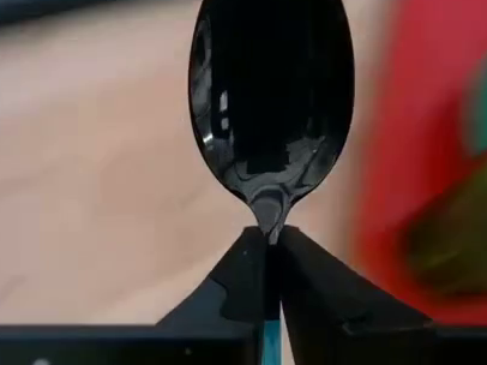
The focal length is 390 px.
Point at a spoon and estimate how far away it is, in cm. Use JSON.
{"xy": [272, 57], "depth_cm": 9.4}
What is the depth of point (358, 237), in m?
0.25
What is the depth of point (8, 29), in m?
0.27
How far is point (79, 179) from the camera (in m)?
0.23
